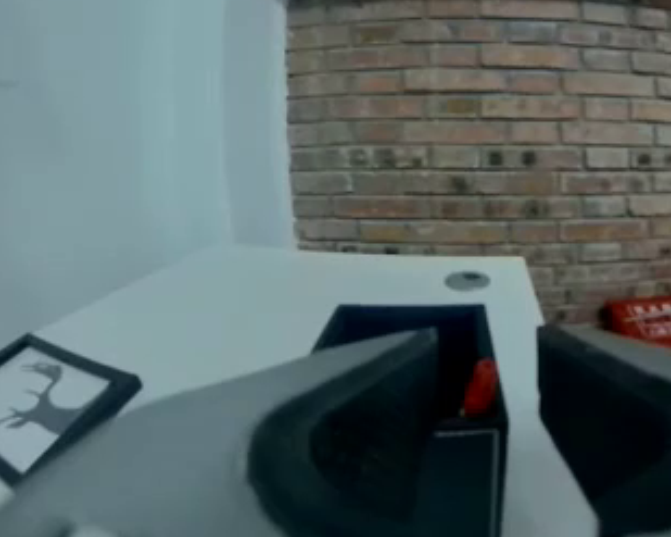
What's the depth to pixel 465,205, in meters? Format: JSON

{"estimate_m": 0.640}

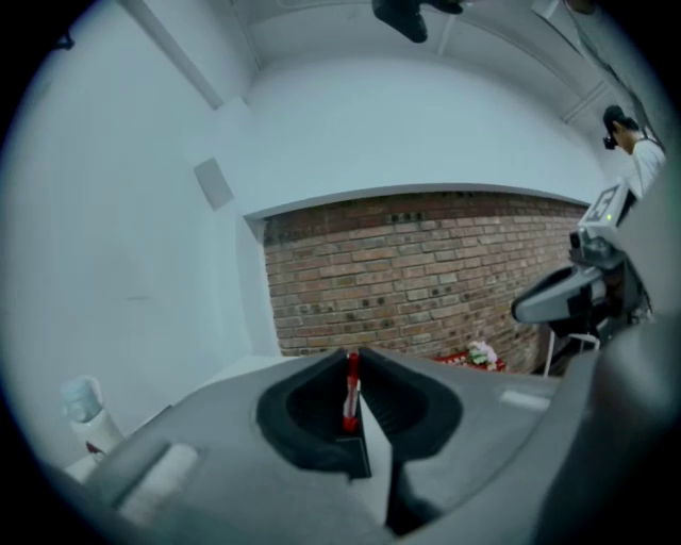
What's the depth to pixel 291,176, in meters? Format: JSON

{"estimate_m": 0.619}

